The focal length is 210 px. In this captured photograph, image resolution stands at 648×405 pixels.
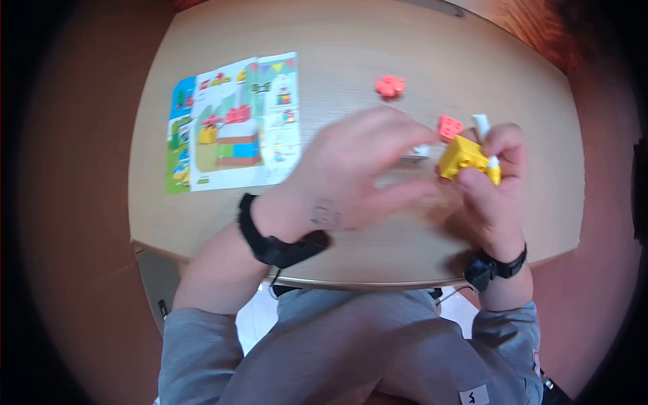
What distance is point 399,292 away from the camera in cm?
30.0

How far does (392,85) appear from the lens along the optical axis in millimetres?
238

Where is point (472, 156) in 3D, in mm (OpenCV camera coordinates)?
(102, -28, 126)

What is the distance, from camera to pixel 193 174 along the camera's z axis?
0.870 ft

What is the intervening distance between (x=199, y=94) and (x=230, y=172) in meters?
0.15

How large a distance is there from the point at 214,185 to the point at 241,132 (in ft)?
0.28

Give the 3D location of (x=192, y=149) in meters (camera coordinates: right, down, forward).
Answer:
(-0.217, -0.070, 0.263)

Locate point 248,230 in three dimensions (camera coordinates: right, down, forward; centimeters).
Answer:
(-8.1, 3.5, 18.6)

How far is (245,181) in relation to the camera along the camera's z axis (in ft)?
0.87

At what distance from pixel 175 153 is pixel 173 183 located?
0.05 metres

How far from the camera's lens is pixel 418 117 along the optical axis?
0.823 feet

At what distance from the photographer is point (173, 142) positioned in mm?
262

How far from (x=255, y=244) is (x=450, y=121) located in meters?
0.28

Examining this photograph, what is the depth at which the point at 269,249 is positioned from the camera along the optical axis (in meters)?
0.18

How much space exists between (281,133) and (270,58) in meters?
0.13

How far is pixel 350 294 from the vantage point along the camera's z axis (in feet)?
1.05

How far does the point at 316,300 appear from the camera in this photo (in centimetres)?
31.8

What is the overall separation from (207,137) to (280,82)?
0.14 metres
